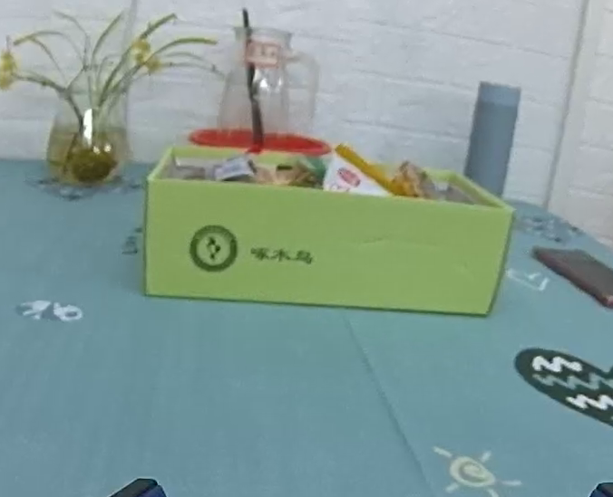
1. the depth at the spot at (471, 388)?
16.5 inches
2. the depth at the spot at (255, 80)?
34.7 inches
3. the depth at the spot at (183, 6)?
36.2 inches
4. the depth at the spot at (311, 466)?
12.7 inches
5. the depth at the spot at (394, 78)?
38.6 inches
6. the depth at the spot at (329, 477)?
12.5 inches
